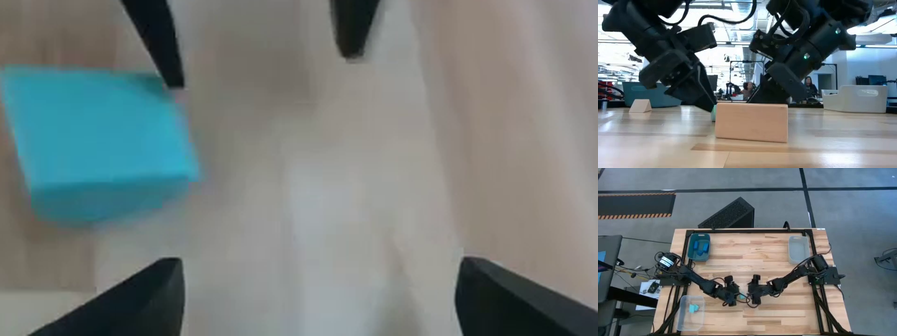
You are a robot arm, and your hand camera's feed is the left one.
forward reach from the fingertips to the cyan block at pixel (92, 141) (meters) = 0.007
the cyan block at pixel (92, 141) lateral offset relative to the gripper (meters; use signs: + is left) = 0.047
